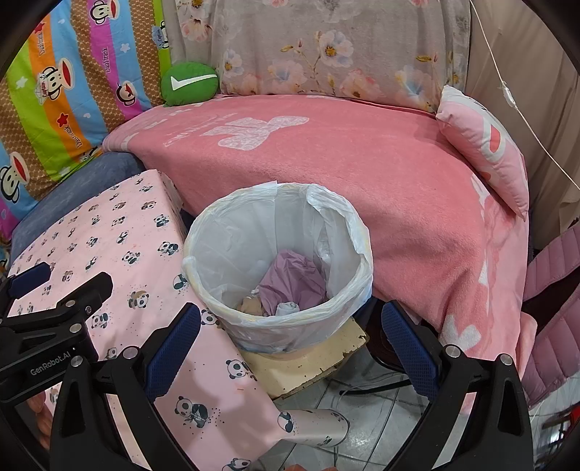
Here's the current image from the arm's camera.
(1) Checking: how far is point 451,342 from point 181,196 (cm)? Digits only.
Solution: 72.7
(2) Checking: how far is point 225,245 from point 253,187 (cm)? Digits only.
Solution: 10.9
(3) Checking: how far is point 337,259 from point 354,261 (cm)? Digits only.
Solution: 6.4
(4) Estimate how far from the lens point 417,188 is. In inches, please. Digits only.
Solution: 12.8
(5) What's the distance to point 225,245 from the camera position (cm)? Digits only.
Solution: 37.5
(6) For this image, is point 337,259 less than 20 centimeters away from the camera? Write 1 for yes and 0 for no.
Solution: 0
